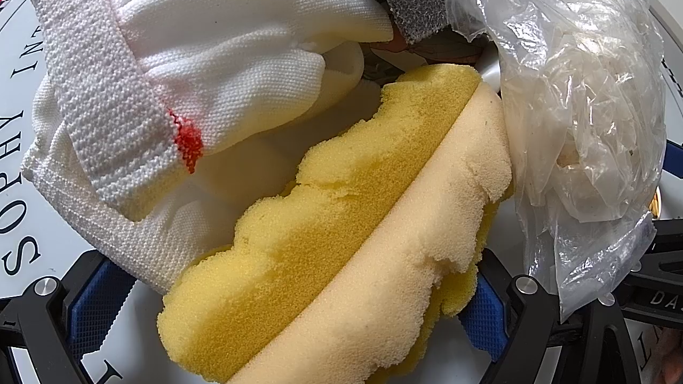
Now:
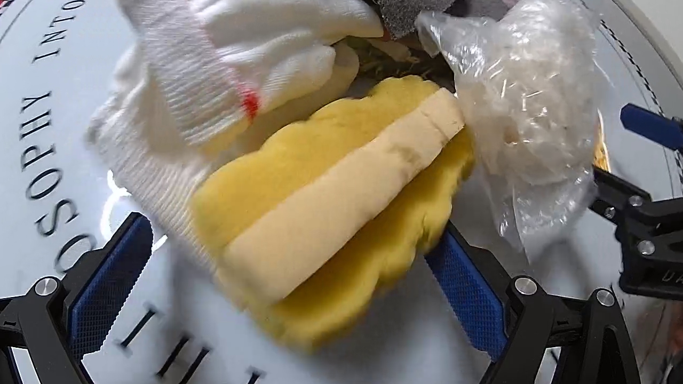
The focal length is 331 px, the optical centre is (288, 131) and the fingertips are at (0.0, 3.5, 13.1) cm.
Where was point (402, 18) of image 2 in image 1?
[419, 13]
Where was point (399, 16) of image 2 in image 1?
[415, 9]
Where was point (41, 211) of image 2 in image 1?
[6, 247]
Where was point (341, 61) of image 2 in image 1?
[336, 67]
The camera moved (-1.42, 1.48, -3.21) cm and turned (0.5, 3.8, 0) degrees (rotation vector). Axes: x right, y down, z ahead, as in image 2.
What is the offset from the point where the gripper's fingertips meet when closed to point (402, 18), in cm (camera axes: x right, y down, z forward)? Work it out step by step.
Same point in image 1: (419, 13)
Lens distortion: too large to triangulate
Depth by eye: about 12.1 cm
Right of the camera: about 4.5 cm
Down from the camera: about -4.5 cm
From the fingertips = (right, down, depth) - fingertips = (4.5, -4.5, 12.1) - (0.0, 3.5, 13.1) = (4.5, -8.0, -1.0) cm
Would the fingertips close on that exact spot? no
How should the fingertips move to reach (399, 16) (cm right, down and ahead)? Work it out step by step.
Same point in image 1: (415, 9)
Lens distortion: too large to triangulate
Depth by eye: about 12.0 cm
Right of the camera: about 4.4 cm
Down from the camera: about -4.6 cm
From the fingertips = (right, down, depth) - fingertips = (4.4, -4.6, 12.0) - (0.0, 3.5, 13.1) = (4.4, -8.1, -1.1) cm
Would the fingertips close on that exact spot? no
